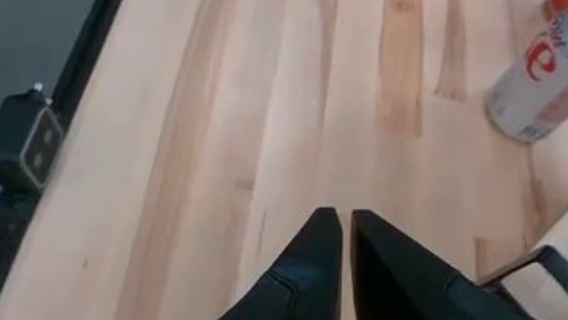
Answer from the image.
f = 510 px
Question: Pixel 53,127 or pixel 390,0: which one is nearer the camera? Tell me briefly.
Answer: That would be pixel 53,127.

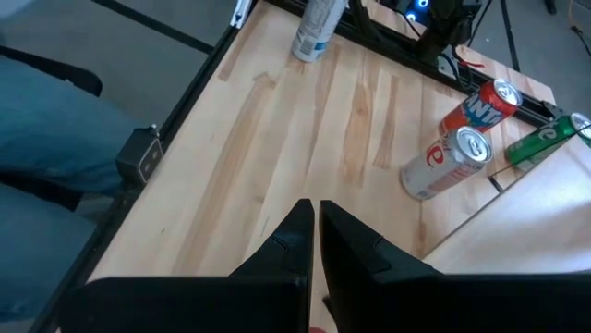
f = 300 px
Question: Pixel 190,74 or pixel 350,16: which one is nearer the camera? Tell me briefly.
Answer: That would be pixel 350,16.

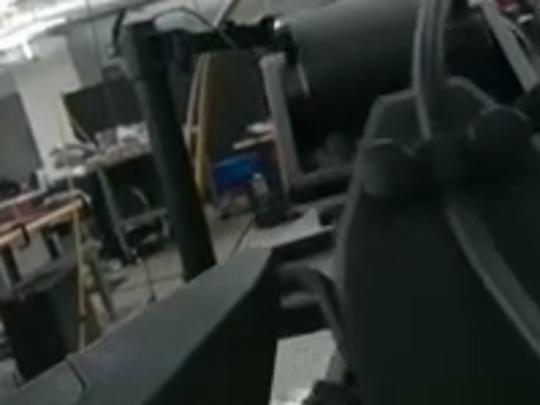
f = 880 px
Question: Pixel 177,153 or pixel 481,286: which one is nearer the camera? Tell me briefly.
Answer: That would be pixel 481,286.

